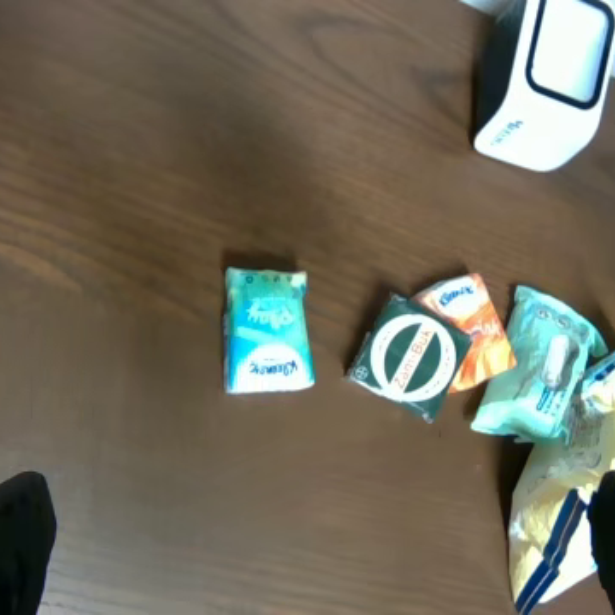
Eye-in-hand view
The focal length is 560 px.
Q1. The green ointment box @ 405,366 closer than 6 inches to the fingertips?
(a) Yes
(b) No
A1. b

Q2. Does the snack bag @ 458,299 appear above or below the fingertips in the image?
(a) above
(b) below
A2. a

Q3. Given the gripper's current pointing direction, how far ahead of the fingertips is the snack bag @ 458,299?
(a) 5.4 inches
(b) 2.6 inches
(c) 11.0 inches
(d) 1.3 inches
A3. c

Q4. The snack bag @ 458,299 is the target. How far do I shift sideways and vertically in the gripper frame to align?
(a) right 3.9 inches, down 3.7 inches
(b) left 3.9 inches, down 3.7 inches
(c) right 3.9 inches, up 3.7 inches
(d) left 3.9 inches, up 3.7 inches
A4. a

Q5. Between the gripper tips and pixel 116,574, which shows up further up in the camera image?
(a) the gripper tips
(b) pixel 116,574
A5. a

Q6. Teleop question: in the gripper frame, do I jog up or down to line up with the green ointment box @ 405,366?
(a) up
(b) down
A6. b

